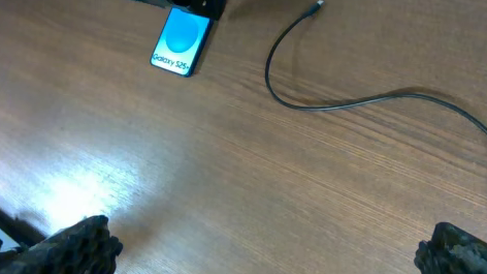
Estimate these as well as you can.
Are my finger tips less than 200 millimetres off from the phone? Write 1 for yes and 0 for no.

0

